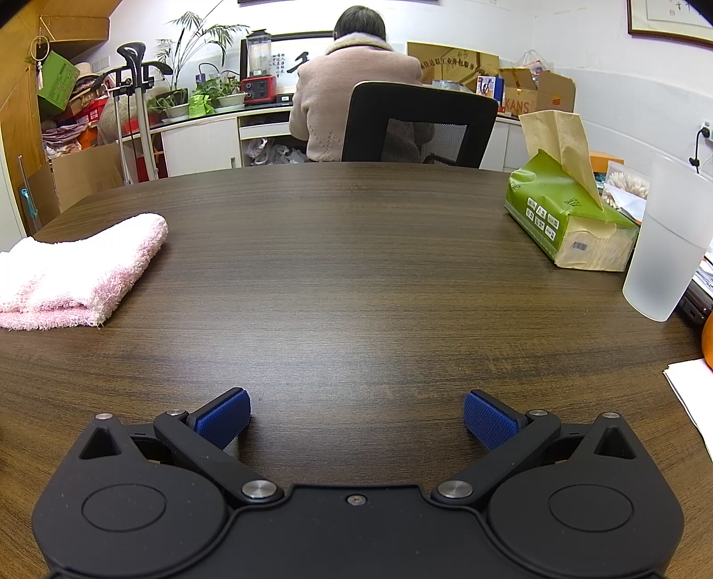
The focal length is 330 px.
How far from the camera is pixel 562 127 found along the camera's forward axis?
9.60 inches

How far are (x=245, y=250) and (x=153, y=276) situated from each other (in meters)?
0.088

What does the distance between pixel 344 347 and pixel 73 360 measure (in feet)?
0.643

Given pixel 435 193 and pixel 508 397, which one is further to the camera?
pixel 435 193

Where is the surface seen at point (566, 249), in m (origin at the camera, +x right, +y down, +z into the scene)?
(0.187, -0.057, 0.257)

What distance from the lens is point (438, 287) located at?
9.41 inches

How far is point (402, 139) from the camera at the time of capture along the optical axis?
0.832 metres

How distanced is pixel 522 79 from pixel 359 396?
6.436 feet

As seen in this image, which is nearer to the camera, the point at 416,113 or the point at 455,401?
the point at 455,401

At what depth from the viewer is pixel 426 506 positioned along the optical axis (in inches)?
2.01

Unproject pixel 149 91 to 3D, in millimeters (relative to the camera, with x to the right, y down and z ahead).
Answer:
(-1109, -1169, 1201)

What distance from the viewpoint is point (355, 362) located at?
0.182m

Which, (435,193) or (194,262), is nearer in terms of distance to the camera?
(194,262)

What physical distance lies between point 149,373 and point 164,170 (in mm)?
1705

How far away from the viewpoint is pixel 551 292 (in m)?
0.238

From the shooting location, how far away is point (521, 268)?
0.267 m

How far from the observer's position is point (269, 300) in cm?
22.5

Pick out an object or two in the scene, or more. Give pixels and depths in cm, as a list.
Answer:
- tissue pack (566, 218): 24.1 cm
